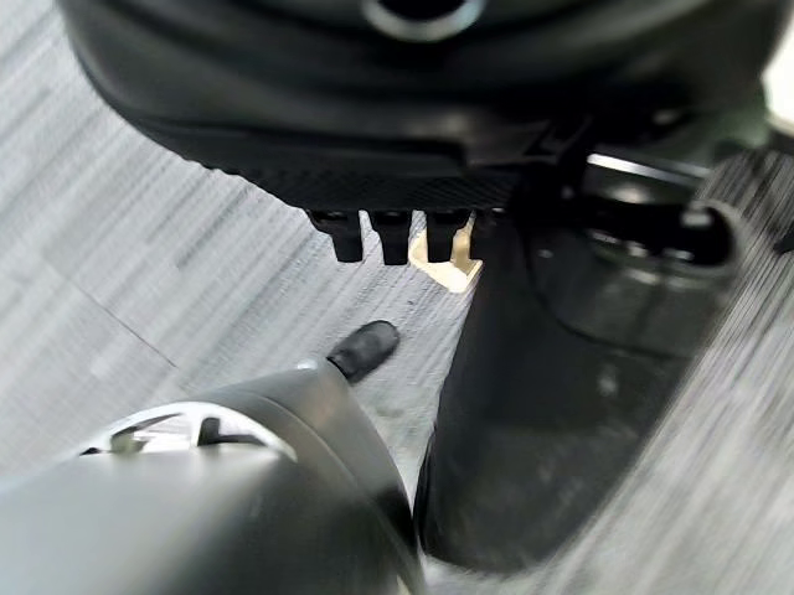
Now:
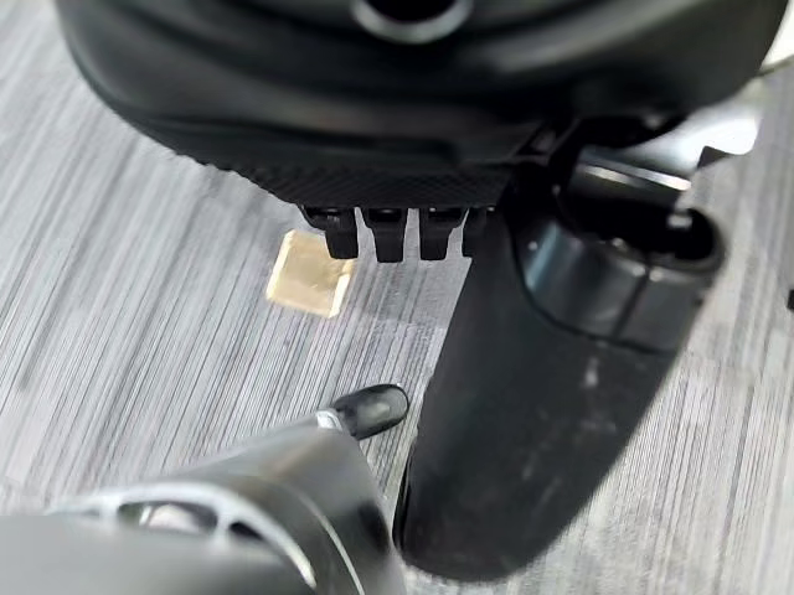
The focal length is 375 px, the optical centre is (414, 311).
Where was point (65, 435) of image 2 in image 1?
[208, 316]
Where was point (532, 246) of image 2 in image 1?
on the gripper
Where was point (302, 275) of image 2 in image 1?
hidden
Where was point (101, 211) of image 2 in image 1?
hidden
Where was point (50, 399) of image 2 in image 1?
[206, 282]
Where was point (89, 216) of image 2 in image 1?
hidden
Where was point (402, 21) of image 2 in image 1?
on the gripper
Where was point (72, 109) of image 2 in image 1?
hidden
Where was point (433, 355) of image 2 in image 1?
hidden
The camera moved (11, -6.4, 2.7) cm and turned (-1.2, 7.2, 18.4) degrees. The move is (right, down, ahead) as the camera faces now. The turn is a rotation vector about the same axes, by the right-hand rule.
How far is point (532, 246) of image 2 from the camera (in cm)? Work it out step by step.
Match in image 1: it moves with the camera, so can't triangulate
Depth by eye ≈ 5.3 cm
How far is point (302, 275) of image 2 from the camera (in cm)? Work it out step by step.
Match in image 1: hidden, so can't triangulate
Depth by eye ≈ 57.5 cm
